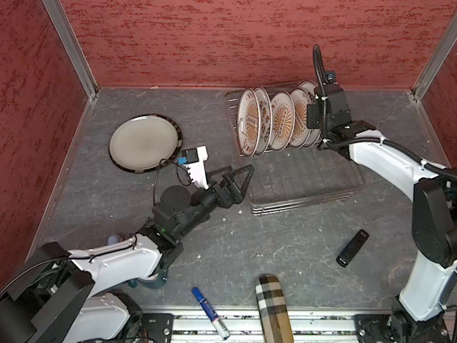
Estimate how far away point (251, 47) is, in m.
1.138
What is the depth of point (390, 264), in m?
0.856
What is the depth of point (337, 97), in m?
0.729
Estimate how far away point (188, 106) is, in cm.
120.4
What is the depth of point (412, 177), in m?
0.545
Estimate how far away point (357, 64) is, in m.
1.198
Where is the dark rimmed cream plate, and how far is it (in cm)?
(142, 143), 106.2 cm
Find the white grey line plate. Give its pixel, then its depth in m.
(142, 143), 1.063 m
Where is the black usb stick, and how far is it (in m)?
(344, 258), 0.837 m
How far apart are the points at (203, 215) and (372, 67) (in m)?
0.831
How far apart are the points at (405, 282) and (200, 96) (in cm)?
83.4
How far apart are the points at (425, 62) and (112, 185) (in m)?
1.117
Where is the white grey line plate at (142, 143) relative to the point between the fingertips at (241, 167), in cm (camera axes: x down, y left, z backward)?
-4.1, 30.7, -26.6
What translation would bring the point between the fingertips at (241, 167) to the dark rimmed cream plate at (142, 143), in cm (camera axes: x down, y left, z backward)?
-4.0, 30.6, -26.5
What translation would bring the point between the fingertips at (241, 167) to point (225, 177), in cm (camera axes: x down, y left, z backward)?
0.6, 3.3, 9.7
